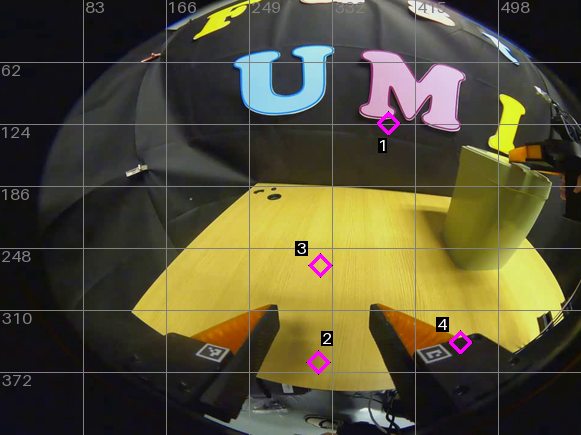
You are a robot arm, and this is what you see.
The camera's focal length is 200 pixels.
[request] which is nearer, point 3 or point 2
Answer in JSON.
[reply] {"estimate": "point 2"}
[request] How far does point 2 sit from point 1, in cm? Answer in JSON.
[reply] {"estimate_cm": 72.1}
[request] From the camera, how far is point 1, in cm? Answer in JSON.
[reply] {"estimate_cm": 50.1}
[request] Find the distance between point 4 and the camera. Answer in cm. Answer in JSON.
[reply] {"estimate_cm": 4.8}
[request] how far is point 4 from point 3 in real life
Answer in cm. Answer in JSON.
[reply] {"estimate_cm": 36.1}
